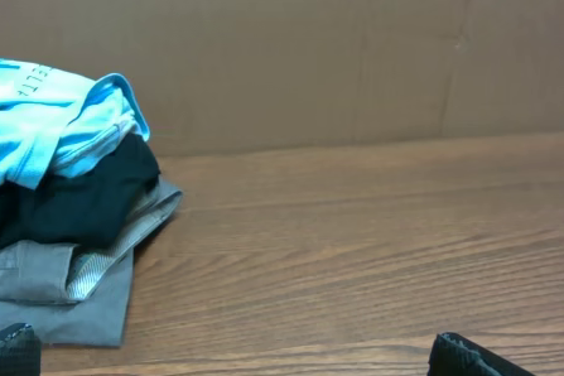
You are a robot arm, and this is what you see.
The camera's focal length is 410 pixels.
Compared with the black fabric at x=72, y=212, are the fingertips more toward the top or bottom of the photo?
Bottom.
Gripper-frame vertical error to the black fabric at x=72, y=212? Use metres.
0.075 meters down.
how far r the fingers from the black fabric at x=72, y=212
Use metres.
0.259 meters.
